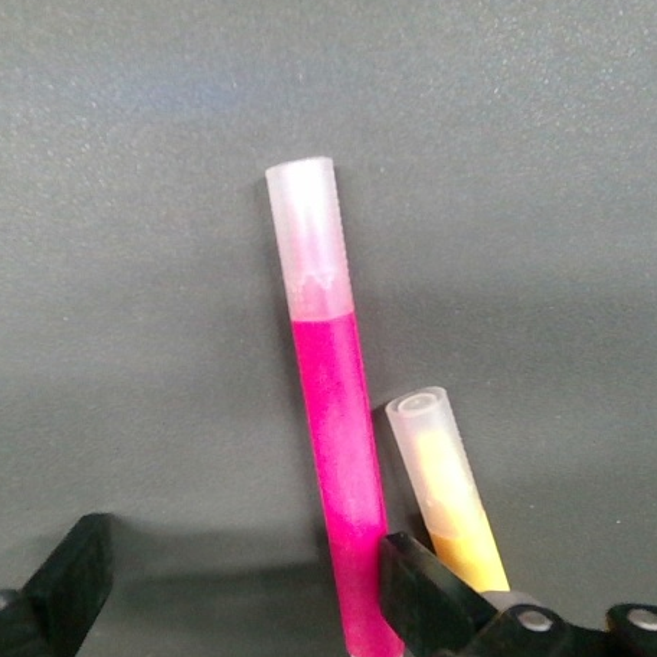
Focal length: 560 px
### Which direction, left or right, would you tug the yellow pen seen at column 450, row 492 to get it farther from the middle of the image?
right

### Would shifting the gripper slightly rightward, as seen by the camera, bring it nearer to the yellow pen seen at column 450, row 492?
yes

